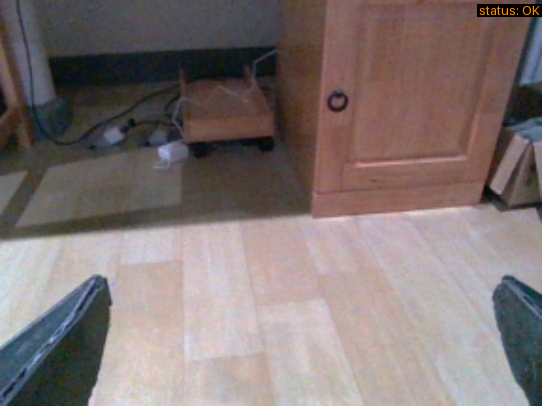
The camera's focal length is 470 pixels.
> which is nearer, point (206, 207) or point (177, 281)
Point (177, 281)
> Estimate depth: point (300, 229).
104.3 centimeters
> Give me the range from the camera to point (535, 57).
135.6 centimeters
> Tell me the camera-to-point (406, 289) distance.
88.9 centimeters
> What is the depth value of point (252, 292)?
88.0 centimeters
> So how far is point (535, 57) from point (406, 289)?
90.4 centimeters
